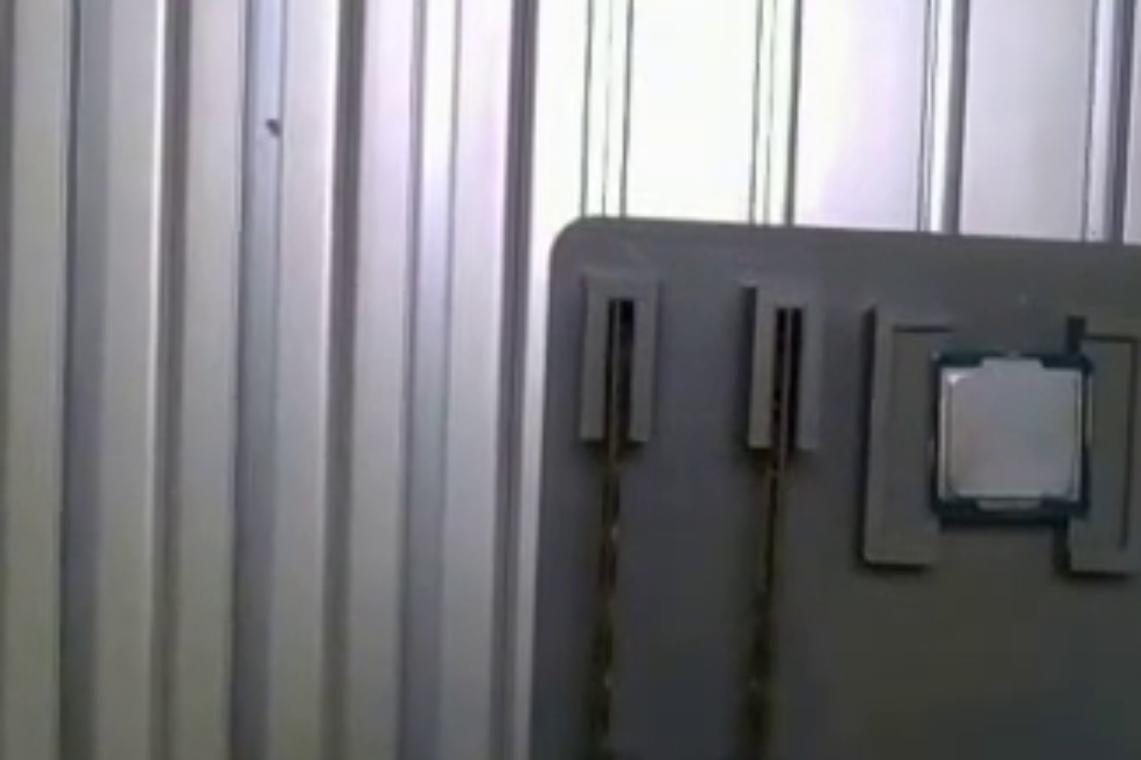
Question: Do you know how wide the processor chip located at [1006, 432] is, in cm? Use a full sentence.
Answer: Width-wise, the processor chip located at [1006, 432] comes in at 3 cm.

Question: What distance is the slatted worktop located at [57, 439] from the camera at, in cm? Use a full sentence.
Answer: The camera sees the slatted worktop located at [57, 439] at a depth of 32 cm.

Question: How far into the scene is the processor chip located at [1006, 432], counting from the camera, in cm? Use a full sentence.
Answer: The distance from the camera to the processor chip located at [1006, 432] is 31 cm.

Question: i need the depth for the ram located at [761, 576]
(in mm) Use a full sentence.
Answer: Looking through the camera, the ram located at [761, 576] is about 320 mm away.

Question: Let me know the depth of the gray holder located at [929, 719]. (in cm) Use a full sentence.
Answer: Seen from the camera, the gray holder located at [929, 719] lies at a depth of 32 cm.

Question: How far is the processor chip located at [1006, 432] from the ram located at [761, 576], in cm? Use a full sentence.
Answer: The estimated distance from the ram located at [761, 576] to the processor chip located at [1006, 432] is 6 cm.

